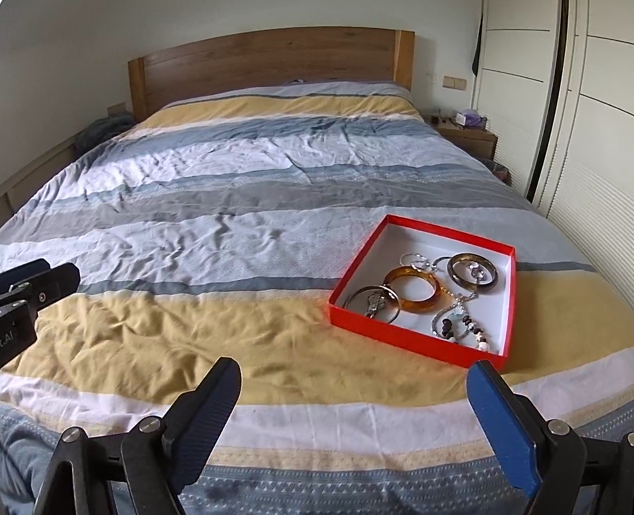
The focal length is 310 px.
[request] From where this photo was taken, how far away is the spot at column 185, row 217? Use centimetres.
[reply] Roughly 57 centimetres.
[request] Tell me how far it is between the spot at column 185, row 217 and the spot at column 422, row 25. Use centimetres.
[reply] Roughly 191 centimetres.
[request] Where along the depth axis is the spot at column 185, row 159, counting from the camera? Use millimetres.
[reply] Roughly 915 millimetres.
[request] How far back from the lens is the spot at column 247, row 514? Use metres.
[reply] Roughly 0.18 metres.
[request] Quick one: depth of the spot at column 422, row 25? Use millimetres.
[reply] Roughly 1493 millimetres.
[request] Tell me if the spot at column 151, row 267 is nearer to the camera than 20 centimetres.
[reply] No.
